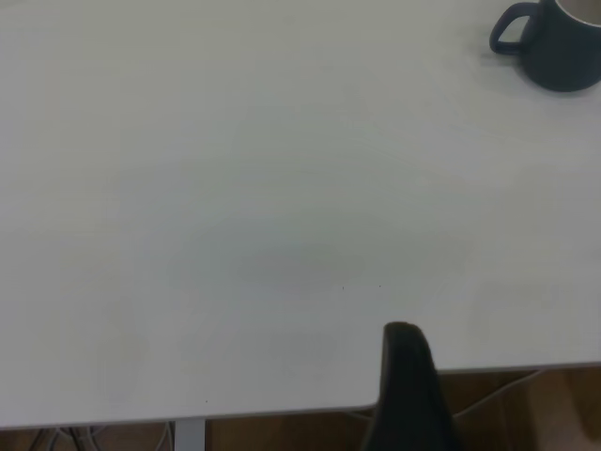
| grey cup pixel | 563,43 |
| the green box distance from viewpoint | green box not found |
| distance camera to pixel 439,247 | 49.5cm |
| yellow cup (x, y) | not in view |
